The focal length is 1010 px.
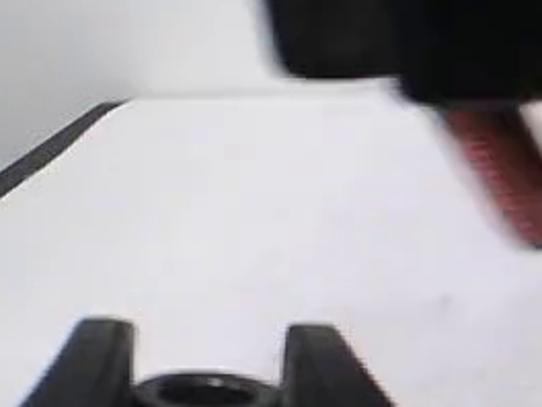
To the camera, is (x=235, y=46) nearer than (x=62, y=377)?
No

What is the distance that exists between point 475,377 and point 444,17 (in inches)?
14.26

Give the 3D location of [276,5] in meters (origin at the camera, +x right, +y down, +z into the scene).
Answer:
(0.001, -0.021, 0.106)

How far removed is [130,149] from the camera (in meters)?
0.761

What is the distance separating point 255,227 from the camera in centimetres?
59.9

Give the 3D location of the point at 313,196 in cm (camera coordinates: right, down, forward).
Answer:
(2.6, -0.5, 62.5)

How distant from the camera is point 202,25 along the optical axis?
795 millimetres

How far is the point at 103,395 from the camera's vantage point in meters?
0.098

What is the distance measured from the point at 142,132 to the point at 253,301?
0.995ft

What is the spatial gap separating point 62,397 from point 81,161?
2.193 ft

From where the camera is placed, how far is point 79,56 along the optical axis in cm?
85.6

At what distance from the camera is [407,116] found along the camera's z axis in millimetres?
724

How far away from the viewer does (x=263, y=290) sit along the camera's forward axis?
528 millimetres

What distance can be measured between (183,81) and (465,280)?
390 millimetres

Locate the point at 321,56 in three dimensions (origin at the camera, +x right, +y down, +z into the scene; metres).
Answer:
(0.005, -0.015, 0.105)

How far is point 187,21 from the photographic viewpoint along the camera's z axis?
79.9cm

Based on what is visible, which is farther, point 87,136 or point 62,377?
point 87,136

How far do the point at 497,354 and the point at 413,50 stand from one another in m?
0.373

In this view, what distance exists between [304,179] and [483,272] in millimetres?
167

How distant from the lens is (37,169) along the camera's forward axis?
75.7 centimetres

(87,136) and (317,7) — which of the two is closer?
(317,7)
